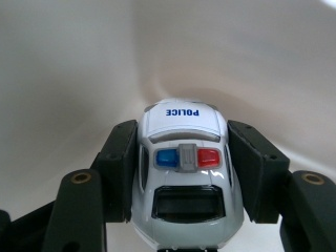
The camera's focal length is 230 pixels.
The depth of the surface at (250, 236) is 11.6 centimetres.
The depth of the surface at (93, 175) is 6.6 centimetres.
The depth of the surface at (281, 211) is 7.0 centimetres.
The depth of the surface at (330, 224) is 5.0 centimetres.
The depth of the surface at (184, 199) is 6.5 centimetres.
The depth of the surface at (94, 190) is 5.9 centimetres.
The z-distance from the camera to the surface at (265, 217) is 7.3 centimetres.
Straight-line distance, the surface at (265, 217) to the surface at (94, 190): 5.4 centimetres.
